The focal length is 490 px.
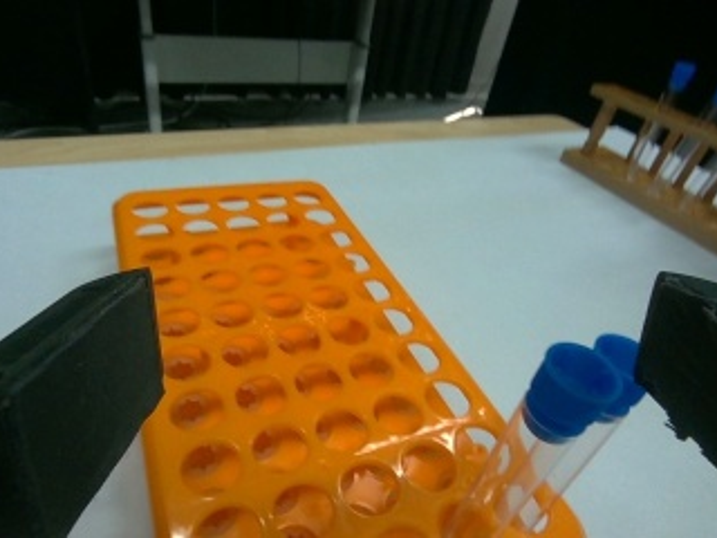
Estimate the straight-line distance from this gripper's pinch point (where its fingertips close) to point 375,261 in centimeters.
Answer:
14.2

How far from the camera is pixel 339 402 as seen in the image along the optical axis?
179 millimetres

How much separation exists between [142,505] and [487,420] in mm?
136

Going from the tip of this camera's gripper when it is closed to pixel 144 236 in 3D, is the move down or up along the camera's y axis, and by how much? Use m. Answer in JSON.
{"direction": "up", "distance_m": 0.024}

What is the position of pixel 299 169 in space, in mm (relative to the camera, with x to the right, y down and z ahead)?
(-52, -88, 428)

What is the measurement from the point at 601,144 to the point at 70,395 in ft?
2.178

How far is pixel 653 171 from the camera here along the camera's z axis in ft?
1.675

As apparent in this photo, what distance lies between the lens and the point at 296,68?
1.799 meters

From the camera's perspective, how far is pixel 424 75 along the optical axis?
258.2 cm

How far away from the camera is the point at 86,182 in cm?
35.7

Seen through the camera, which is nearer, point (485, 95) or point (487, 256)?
point (487, 256)

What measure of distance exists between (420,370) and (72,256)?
22.3cm

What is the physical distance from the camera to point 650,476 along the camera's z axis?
0.766 ft

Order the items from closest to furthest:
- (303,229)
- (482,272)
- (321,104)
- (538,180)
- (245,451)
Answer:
(245,451), (303,229), (482,272), (538,180), (321,104)

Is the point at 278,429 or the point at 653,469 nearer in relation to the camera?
the point at 278,429

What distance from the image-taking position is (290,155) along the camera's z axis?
44.7 centimetres

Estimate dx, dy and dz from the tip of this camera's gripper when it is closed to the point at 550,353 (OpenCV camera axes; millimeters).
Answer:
(35, 11, -4)

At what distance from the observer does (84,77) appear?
1.430 m

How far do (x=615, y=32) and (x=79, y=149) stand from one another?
123.3 cm

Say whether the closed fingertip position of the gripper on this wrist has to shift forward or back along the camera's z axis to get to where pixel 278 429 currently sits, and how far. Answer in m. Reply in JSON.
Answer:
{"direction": "forward", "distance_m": 0.054}

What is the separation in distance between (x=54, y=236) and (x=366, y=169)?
25.7 centimetres

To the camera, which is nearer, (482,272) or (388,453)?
(388,453)

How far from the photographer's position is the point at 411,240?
365 mm

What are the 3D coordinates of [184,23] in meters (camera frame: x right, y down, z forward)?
(-0.636, -0.898, 1.764)

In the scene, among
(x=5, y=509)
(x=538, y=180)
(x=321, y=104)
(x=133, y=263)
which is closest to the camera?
(x=5, y=509)

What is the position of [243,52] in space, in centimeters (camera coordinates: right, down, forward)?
(-39.9, -74.8, 167.3)

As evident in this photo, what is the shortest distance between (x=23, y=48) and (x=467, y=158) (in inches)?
62.10
